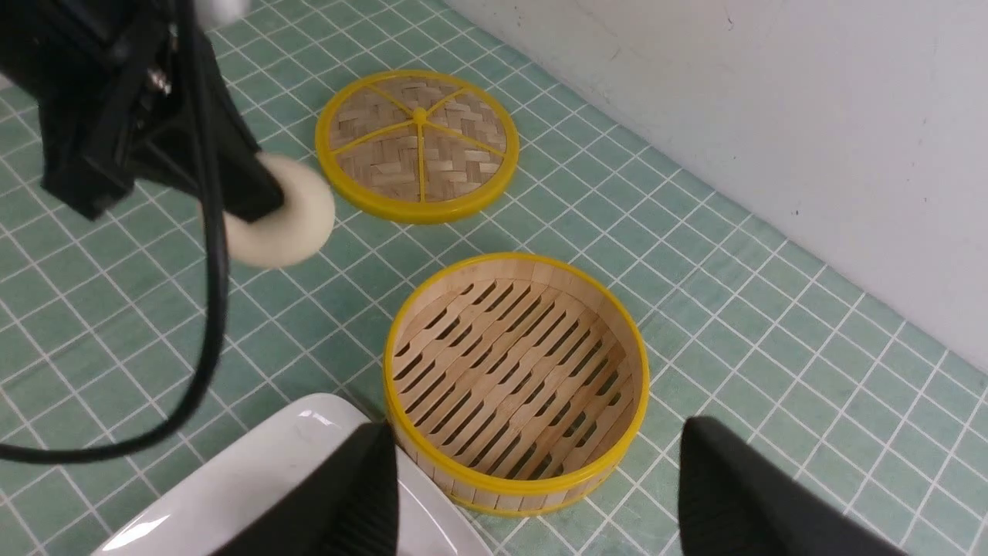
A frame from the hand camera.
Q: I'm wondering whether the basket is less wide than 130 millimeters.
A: No
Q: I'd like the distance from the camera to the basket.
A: 615 millimeters
